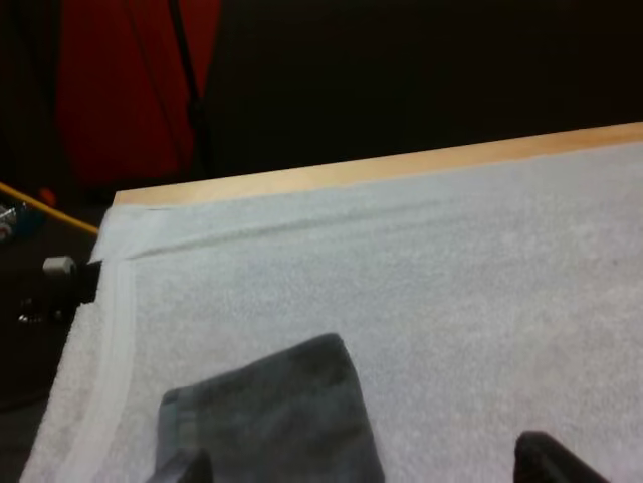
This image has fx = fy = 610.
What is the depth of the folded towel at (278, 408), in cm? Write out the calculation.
Actual span: about 14.9 cm
Opposite edges: (160, 408), (365, 408)
Span in the image = 365 - 160 = 205 px
Distance = focal length * actual span / span in the image = 610 * 14.9 / 205 = 44.3 cm
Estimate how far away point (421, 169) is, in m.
0.729
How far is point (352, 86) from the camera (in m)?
1.135
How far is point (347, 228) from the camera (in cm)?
64.7
